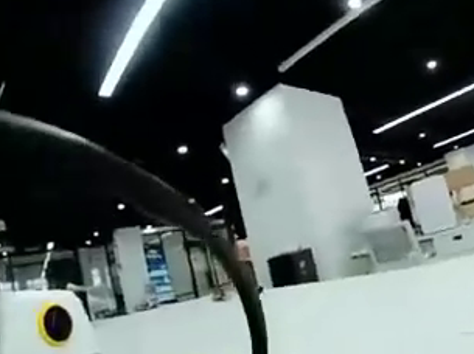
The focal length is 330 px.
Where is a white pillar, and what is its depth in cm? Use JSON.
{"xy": [302, 188], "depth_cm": 302.0}
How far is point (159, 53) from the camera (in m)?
2.81
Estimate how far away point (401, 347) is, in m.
0.37
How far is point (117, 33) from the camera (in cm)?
236.8
